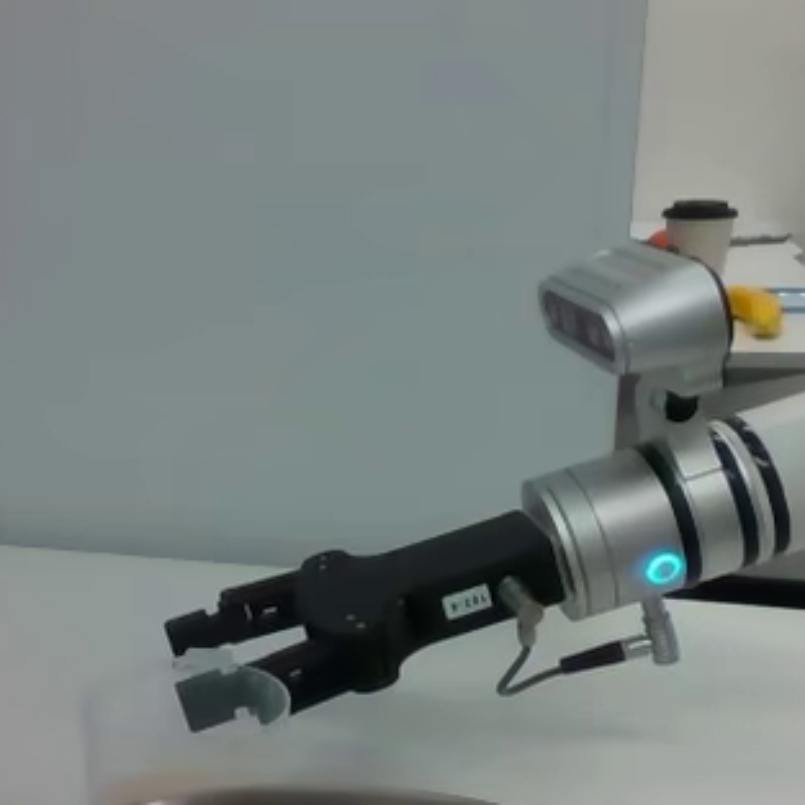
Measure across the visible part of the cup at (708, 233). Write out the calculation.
Physical size ≈ 8.5 cm
Edge pixels: (667, 224), (732, 239)
Size in pixels = √((732 - 667)² + (239 - 224)²) = 67 px
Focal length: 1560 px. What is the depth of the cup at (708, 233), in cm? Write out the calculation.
Distance from the camera = focal length × physical size / size in pixels = 1560 × 8.5 / 67 = 197.9 cm
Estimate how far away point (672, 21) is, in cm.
245.2
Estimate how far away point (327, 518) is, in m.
0.876
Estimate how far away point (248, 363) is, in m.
0.862
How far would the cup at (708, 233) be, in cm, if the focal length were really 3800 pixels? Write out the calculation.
Distance from the camera = focal length × physical size / size in pixels = 3800 × 8.5 / 67 = 482.1 cm
